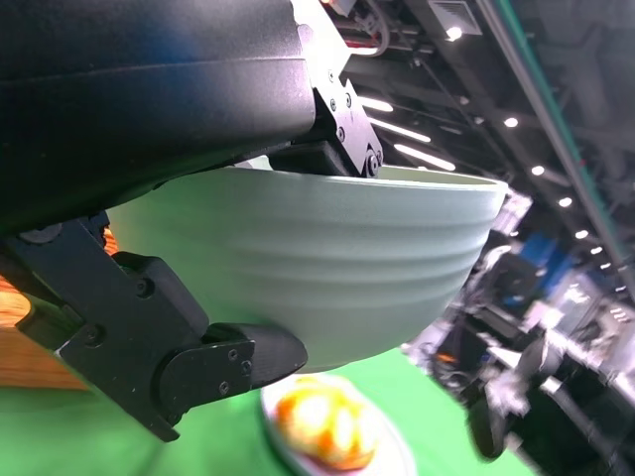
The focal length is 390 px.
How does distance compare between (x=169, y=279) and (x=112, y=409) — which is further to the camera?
(x=112, y=409)

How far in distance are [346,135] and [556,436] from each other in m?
0.31

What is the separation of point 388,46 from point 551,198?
9.962 feet

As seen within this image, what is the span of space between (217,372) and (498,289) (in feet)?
13.65

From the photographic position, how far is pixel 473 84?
15.362 feet

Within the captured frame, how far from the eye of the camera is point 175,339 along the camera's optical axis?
7.3cm

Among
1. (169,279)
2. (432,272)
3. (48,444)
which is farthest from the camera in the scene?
(48,444)

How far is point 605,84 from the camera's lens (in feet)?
12.75

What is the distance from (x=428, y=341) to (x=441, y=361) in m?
0.17

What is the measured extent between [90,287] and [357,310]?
6.5 cm

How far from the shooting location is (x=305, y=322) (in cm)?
10.3

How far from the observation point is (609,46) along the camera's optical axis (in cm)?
351.7

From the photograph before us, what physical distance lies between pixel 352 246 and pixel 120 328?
5.2 cm

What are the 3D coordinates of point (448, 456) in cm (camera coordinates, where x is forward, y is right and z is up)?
(58.3, 18.9, -32.9)

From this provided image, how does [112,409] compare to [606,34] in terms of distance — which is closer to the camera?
[112,409]

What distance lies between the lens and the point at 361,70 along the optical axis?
5334 mm

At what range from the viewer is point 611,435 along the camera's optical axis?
28.6 cm

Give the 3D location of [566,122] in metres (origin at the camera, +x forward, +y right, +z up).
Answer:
(4.583, 2.877, 1.385)

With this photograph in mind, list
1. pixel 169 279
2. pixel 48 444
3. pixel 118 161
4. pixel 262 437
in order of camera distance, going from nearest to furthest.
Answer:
1. pixel 118 161
2. pixel 169 279
3. pixel 48 444
4. pixel 262 437

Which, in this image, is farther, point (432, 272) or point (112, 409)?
point (112, 409)

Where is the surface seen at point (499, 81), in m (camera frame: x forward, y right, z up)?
(4.460, 2.024, 1.814)

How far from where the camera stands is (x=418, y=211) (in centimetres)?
9.5

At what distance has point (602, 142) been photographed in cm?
457.6
